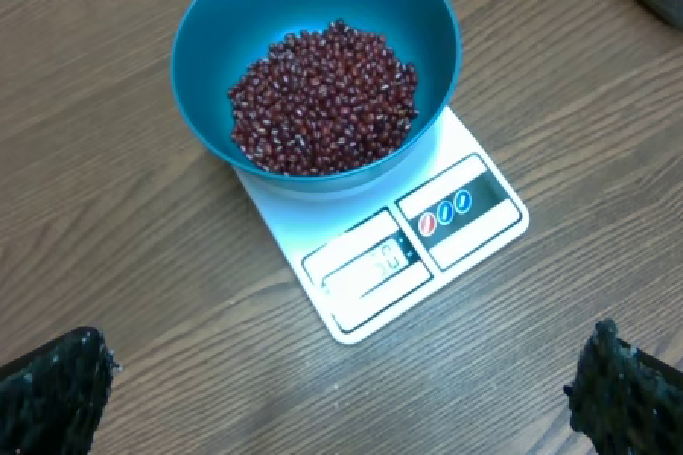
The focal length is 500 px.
teleop check: sideways distance from claw to the white scale at pixel (381,241)?
Answer: right 2.1 centimetres
After going 30 centimetres forward, am I still short of the white scale at pixel (381,241)?
Answer: no
